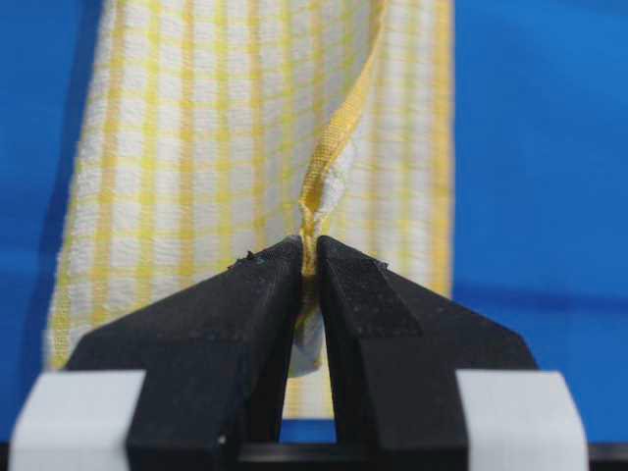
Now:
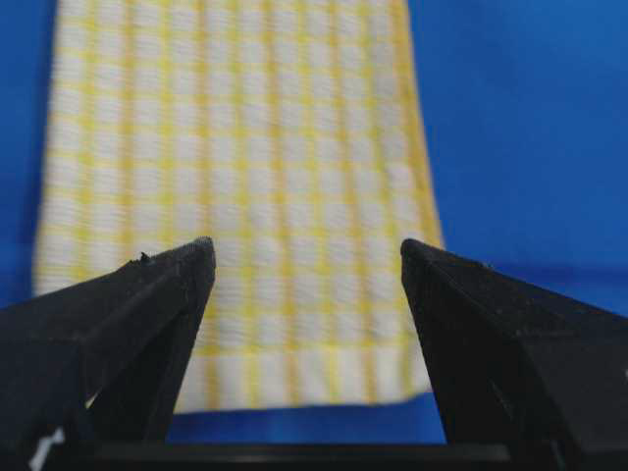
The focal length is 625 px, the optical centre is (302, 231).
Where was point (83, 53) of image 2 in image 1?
[147, 65]
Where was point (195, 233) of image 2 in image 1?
[248, 242]
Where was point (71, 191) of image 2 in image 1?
[131, 196]
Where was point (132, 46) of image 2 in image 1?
[193, 61]
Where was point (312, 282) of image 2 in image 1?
hidden
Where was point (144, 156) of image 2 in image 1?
[202, 166]
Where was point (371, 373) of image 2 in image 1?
hidden
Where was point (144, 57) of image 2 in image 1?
[204, 72]
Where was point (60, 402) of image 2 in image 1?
on the gripper
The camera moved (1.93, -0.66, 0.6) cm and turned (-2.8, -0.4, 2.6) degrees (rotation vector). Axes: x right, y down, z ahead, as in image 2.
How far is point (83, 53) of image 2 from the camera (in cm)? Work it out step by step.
In image 1: (147, 65)
Lens distortion: small
With the camera's turn undone = (147, 65) rotated by (2.8, 0.4, -2.6) degrees = (141, 39)
Shift in x = 141 - 83 = 58 px
Pixels from centre = 141 - 302 = -161 px
Depth = (focal length × move right - pixels from centre × move ahead) / shift = (625 × 1.93 - (-161) × 0.6) / 58 = (1206.25 - (-96.6)) / 58 = 1302.85 / 58 = 22.5 cm
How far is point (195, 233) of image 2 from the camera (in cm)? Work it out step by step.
In image 1: (248, 242)
Lens distortion: small
With the camera's turn undone = (248, 242) rotated by (2.8, 0.4, -2.6) degrees = (252, 214)
Shift in x = 252 - 195 = 57 px
Pixels from centre = 252 - 302 = -50 px
Depth = (focal length × move right - pixels from centre × move ahead) / shift = (625 × 1.93 - (-50) × 0.6) / 57 = (1206.25 - (-30)) / 57 = 1236.25 / 57 = 21.7 cm
